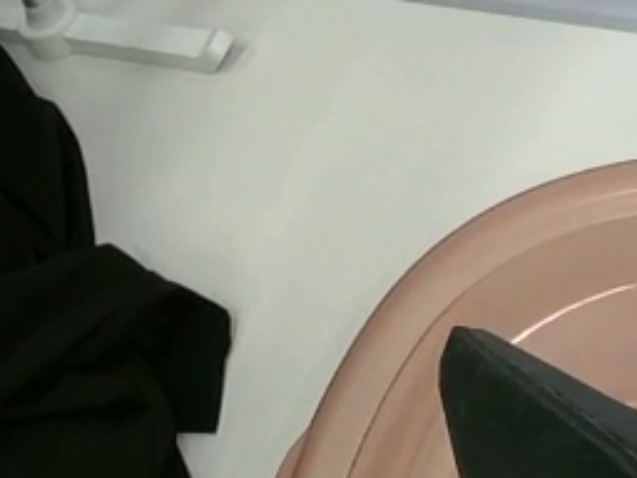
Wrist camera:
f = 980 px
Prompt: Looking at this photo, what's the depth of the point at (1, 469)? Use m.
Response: Approx. 0.545 m

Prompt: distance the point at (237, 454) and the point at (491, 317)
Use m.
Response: Approx. 0.169 m

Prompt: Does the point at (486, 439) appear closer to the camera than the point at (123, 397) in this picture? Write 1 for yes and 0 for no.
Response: 1

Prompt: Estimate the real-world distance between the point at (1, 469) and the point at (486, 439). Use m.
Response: Approx. 0.471 m

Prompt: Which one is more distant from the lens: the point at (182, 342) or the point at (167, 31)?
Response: The point at (167, 31)

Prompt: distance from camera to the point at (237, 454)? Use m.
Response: Approx. 0.561 m

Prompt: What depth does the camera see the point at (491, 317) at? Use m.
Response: Approx. 0.496 m

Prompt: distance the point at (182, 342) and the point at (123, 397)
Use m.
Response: Approx. 0.057 m

